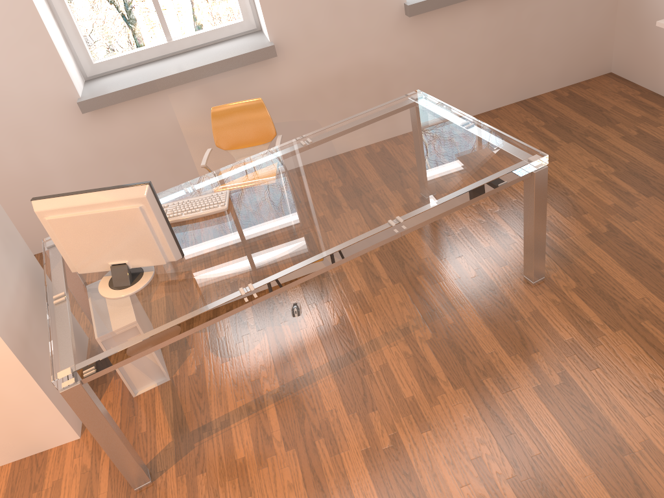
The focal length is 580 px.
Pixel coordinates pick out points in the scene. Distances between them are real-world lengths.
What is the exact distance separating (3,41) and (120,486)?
2700 millimetres

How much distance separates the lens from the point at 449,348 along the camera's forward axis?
110 inches

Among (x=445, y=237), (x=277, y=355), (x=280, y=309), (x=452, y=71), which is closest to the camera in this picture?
(x=277, y=355)

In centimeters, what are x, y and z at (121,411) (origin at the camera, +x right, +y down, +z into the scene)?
(-106, 82, 289)

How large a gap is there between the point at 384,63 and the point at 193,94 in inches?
54.7

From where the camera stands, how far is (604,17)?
4449mm

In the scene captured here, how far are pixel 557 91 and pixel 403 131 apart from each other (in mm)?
2291

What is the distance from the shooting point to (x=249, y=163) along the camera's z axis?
3.11 m

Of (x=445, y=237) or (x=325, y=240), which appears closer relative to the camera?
(x=325, y=240)

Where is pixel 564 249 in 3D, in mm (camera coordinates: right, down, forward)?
(1283, 5, 3174)

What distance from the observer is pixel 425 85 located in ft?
14.3

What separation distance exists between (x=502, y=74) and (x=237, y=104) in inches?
85.2

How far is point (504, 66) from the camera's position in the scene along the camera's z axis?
14.6ft

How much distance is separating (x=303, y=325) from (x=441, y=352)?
30.3 inches

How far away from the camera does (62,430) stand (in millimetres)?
2752

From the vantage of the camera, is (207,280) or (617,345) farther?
(617,345)

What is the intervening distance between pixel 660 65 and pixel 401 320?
9.58 feet

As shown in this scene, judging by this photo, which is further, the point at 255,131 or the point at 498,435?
the point at 255,131

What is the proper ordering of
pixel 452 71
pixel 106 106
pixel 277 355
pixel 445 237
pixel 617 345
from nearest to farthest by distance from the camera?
pixel 617 345 → pixel 277 355 → pixel 445 237 → pixel 106 106 → pixel 452 71

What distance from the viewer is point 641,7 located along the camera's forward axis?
13.8 ft

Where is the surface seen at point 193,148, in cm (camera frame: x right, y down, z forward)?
(-100, -73, 416)

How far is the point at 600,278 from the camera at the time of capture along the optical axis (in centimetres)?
295

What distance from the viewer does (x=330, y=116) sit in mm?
4305
